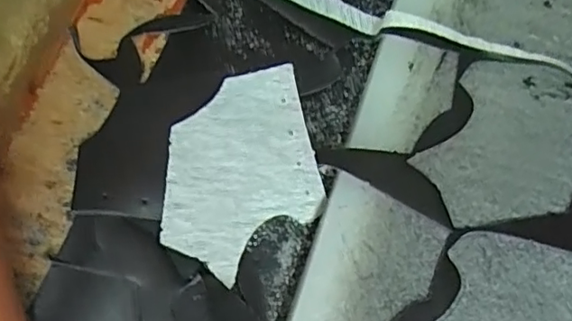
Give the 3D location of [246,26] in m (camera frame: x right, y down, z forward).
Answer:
(-0.028, -0.097, 0.425)

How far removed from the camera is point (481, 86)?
39.4 centimetres

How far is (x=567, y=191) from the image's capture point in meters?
0.372

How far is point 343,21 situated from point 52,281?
262 millimetres

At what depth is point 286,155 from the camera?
37.0 cm

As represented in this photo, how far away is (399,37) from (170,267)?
0.211 metres

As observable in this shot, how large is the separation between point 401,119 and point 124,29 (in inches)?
7.68

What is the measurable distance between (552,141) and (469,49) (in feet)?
0.267

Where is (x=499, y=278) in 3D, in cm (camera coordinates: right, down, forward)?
(12.6, 7.0, 34.7)

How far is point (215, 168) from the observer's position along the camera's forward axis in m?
0.370

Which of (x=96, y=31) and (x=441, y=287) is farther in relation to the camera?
(x=96, y=31)

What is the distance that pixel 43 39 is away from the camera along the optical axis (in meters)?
0.358

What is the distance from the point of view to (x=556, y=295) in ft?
1.138

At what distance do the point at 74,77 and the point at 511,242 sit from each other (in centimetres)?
29.1

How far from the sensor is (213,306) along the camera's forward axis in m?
0.347

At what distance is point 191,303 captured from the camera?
354 mm

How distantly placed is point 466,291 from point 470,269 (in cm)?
1.4

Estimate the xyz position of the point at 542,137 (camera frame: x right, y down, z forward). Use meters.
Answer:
(0.167, -0.015, 0.383)

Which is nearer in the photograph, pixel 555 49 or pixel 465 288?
pixel 465 288

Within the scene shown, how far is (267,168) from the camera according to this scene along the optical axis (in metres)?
0.372

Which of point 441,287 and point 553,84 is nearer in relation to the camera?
point 441,287
